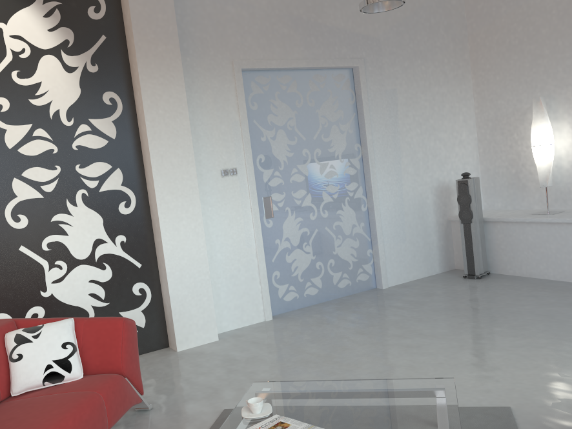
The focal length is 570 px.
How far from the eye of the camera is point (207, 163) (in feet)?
17.5

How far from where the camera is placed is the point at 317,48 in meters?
5.96

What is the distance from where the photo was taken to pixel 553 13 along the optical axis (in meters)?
6.17

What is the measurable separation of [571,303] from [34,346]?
4.33 metres

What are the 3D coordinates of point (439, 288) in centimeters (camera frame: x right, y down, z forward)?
(165, 79, 618)

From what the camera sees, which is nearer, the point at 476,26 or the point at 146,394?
the point at 146,394

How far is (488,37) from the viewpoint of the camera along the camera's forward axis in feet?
22.6

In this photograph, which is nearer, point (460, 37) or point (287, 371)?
point (287, 371)

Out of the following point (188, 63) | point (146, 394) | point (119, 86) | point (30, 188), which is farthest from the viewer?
point (188, 63)

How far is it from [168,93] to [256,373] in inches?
97.0

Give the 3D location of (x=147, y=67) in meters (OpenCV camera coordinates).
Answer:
(-1.17, -1.25, 4.82)

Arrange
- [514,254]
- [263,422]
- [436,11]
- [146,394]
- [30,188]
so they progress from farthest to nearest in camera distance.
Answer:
[436,11] > [514,254] > [30,188] > [146,394] > [263,422]

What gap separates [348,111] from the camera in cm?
629

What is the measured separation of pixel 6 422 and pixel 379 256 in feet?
14.3

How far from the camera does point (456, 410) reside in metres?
2.62

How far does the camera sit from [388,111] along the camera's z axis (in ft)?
21.2

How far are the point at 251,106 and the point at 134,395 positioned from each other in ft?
10.3

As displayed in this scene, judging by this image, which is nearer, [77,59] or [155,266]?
[77,59]

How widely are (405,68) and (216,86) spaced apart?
2418 mm

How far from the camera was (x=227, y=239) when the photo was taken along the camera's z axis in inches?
214

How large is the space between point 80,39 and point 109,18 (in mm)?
325

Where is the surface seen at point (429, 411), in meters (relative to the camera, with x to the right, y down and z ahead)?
(0.65, 0.90, 2.64)

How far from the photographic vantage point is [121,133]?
193 inches
